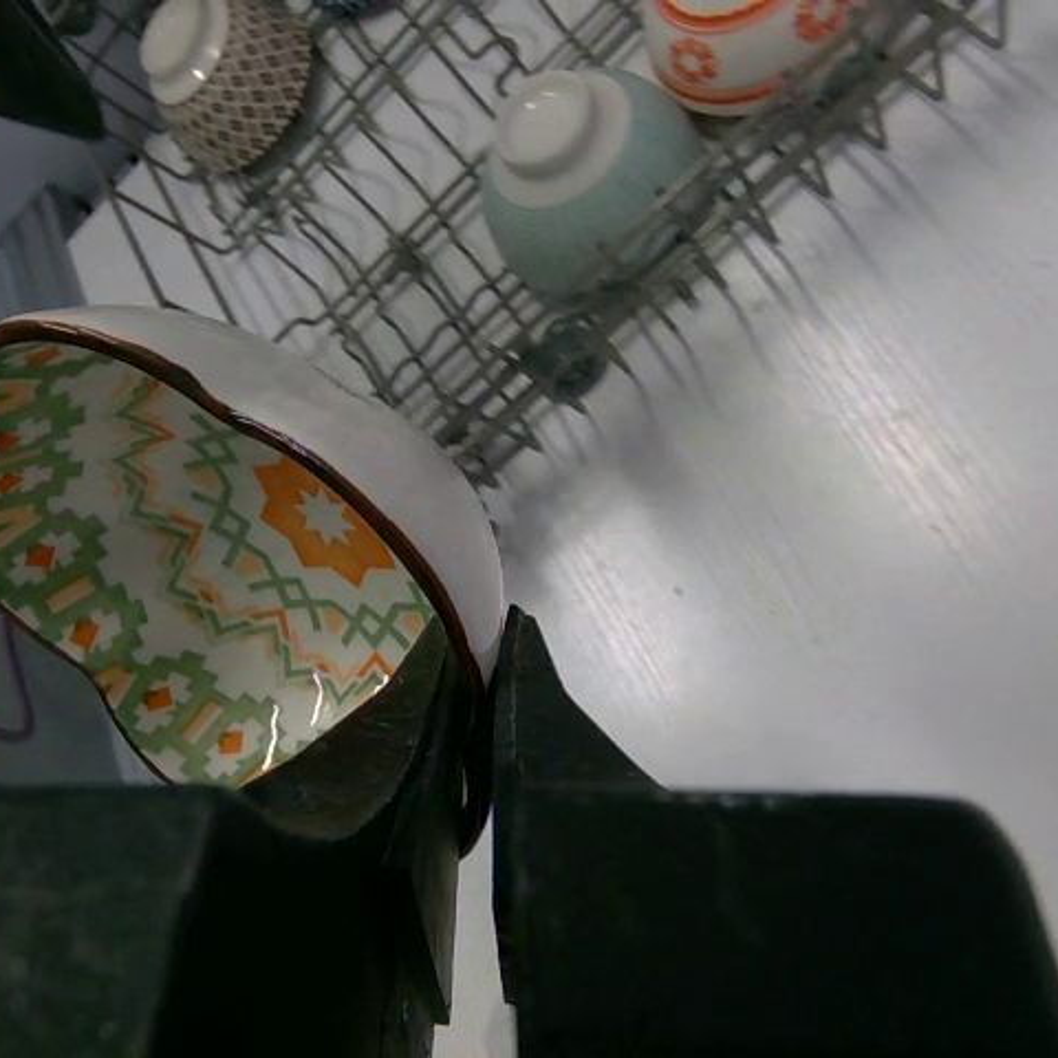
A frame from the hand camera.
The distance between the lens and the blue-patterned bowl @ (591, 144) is 15.0 inches.
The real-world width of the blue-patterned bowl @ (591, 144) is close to 4.0 inches.
